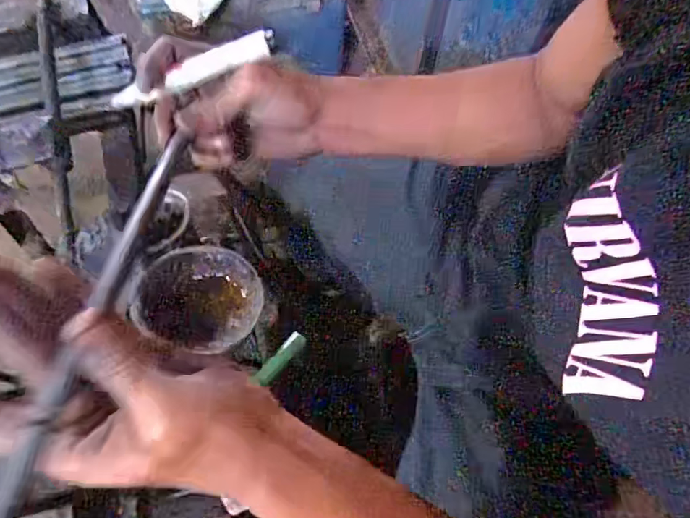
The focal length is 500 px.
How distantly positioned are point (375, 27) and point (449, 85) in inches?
43.16

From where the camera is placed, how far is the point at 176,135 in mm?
328

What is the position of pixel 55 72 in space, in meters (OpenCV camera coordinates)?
(-0.370, -0.238, 0.638)

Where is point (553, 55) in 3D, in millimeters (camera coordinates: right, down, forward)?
(164, -160, 393)

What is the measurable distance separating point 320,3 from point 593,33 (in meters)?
1.010

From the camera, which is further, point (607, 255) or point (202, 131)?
point (202, 131)

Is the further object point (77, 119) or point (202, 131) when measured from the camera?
point (77, 119)

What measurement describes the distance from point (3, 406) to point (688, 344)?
35.0 cm

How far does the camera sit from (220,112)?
34.0 cm

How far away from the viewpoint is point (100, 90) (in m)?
0.649

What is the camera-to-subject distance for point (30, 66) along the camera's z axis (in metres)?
0.639

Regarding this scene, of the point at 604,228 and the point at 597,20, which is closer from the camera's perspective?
the point at 604,228

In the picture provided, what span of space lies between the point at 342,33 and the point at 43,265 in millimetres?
1284

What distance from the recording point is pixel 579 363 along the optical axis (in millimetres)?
322

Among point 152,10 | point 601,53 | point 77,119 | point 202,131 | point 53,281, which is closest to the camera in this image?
point 53,281

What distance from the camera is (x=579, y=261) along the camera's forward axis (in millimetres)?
334

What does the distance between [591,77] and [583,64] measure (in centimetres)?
1.2

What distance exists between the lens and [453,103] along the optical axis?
0.403 m

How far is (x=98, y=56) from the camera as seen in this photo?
652mm

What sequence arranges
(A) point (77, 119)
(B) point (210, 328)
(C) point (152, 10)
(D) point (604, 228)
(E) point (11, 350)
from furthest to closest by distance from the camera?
(C) point (152, 10), (A) point (77, 119), (B) point (210, 328), (D) point (604, 228), (E) point (11, 350)

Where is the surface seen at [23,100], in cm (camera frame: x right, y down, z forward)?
(-40.0, -19.7, 62.2)

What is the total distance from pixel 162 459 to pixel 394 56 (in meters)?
1.471

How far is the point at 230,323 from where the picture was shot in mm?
531
